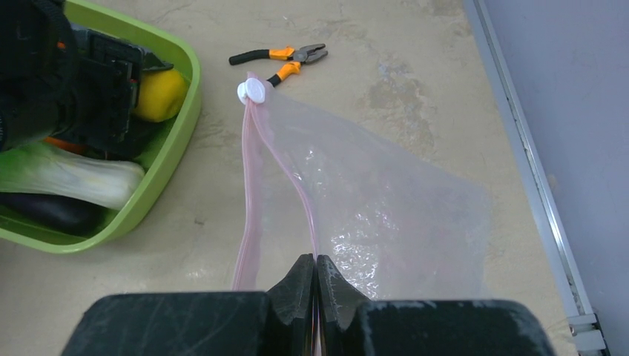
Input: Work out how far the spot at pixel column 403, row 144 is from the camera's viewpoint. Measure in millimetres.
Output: 443 millimetres
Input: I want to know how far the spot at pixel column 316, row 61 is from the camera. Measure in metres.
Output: 0.476 metres
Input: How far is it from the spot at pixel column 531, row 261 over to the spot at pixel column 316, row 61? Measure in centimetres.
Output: 39.6 centimetres
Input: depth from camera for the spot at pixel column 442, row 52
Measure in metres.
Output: 0.487 metres
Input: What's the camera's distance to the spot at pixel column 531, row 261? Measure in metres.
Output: 0.401 metres
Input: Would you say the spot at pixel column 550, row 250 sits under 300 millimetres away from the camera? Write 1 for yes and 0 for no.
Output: 0
